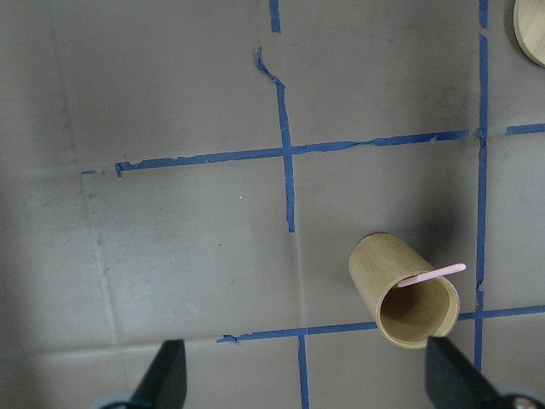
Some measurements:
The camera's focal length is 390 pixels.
Range to the spot at pixel (164, 35)? No need to be exact. -> 44cm
How much distance separates the camera from the spot at pixel (183, 199)? No need to be exact. -> 48cm
Determine whether the spot at pixel (494, 119) is located at a distance greater than 80cm from the camera. Answer yes or no. -> no
Tell me how far into the scene the spot at pixel (490, 119) sits, measured from the camera. No need to be exact. -> 47cm
